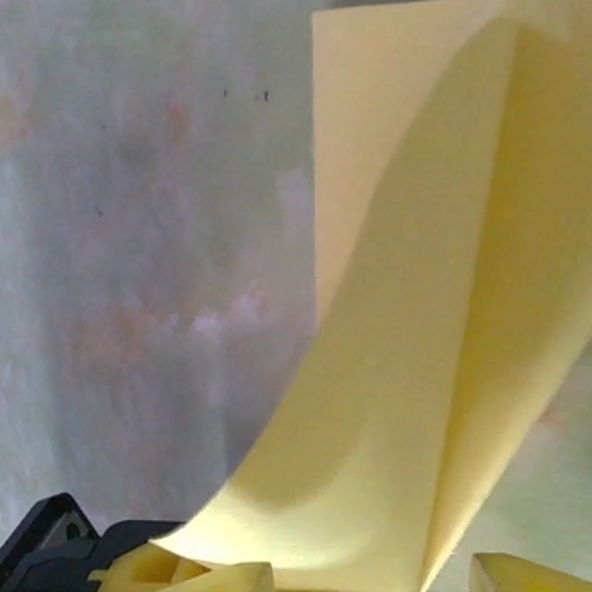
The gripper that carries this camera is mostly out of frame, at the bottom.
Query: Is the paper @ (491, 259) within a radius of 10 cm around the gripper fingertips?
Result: yes
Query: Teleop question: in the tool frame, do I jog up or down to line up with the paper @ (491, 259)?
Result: up
